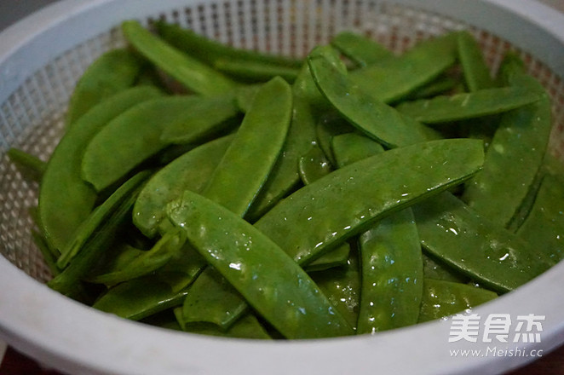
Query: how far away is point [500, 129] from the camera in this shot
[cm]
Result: 29.1
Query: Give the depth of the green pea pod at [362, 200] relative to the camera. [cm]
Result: 24.4
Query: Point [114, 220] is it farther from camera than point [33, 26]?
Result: nope
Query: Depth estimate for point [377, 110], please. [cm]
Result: 27.3
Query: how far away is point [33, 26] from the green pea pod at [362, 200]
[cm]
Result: 15.5
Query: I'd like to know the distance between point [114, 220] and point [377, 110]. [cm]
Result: 9.7
